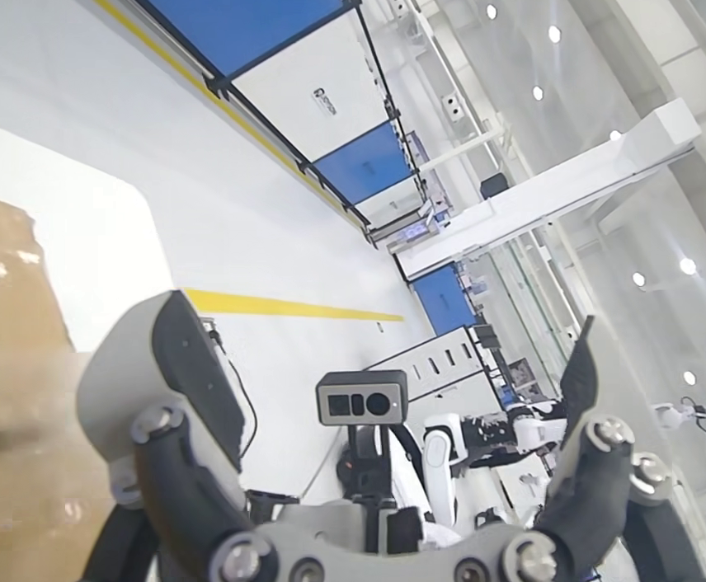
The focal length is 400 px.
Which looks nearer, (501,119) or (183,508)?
(183,508)

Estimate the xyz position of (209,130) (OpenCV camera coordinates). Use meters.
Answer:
(-0.877, -0.980, 2.487)

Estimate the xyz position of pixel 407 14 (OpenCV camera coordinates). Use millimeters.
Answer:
(788, -4140, 5802)

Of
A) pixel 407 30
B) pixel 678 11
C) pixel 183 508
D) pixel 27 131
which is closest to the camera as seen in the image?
pixel 183 508

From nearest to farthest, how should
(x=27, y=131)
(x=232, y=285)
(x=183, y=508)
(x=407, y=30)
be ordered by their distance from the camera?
(x=183, y=508) → (x=27, y=131) → (x=232, y=285) → (x=407, y=30)

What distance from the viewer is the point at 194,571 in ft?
0.216

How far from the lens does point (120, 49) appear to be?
195.9 centimetres

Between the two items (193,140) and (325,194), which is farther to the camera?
(325,194)

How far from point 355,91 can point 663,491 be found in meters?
3.645

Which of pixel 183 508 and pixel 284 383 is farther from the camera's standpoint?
pixel 284 383

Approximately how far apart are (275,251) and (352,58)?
1596mm

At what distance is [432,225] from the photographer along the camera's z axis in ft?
20.062

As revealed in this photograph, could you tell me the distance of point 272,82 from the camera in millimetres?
2951

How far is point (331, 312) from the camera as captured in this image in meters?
3.066

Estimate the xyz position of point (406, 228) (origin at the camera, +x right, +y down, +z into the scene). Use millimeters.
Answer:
(825, -957, 6038)

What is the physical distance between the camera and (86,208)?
0.475 meters

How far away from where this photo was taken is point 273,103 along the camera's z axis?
3.150 meters

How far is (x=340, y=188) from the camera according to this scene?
15.343 ft

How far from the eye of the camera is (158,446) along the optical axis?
3.00 inches

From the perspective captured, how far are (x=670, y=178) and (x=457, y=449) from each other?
197.28 inches

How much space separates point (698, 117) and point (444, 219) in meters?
3.355

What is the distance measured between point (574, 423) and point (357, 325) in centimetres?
341.7

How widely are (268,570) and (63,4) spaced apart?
7.742 ft
